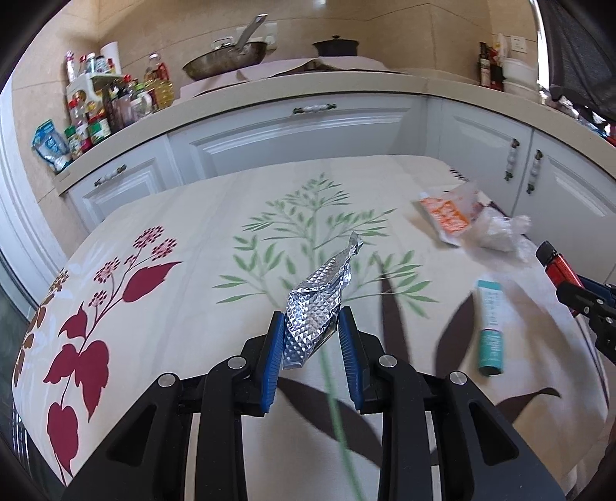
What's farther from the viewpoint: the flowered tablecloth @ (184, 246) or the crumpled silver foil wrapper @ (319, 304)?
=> The flowered tablecloth.
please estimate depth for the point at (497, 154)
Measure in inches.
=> 17.6 in.
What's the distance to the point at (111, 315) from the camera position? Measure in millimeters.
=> 184 mm.
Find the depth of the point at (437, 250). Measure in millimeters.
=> 205 mm.
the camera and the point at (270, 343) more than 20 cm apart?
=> No.
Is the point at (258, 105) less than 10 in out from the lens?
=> No.
